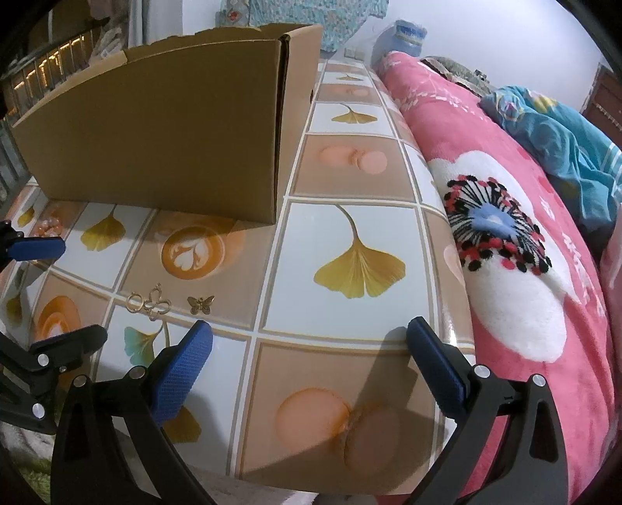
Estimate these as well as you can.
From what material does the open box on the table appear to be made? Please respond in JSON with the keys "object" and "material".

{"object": "open box", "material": "cardboard"}

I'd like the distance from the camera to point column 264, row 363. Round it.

The depth is 10 cm.

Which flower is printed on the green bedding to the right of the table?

The bedding is pink rather than green, and it bears a large white flower with a dark and blue centre.

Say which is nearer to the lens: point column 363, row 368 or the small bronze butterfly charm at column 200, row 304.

Looks like point column 363, row 368.

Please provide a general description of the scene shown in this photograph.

A robotic gripper with blue-padded fingers is positioned over a glossy surface with a tile-like pattern, on which there are an open box and a few small metallic ornaments. Part of another gripper is visible at the left edge. To the right is a bed with pink floral bedding and a bundle of blue fabric.

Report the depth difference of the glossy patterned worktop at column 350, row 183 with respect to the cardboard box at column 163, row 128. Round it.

Looks like 8 cm.

